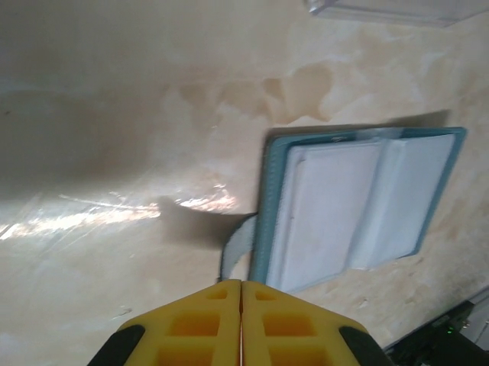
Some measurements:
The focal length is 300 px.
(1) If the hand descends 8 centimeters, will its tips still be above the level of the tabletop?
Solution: No
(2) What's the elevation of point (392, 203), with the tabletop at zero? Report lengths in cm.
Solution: Point (392, 203) is 1.7 centimeters above the tabletop.
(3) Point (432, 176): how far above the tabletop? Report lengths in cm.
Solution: Measured up from the tabletop, point (432, 176) is at 1.6 centimeters.
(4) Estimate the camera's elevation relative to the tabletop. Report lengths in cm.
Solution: The camera is 10.9 centimeters above the tabletop.
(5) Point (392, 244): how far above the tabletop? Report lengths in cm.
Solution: Point (392, 244) is 1.6 centimeters above the tabletop.
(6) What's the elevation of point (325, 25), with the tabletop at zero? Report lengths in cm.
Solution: Measured up from the tabletop, point (325, 25) is at 0.0 centimeters.
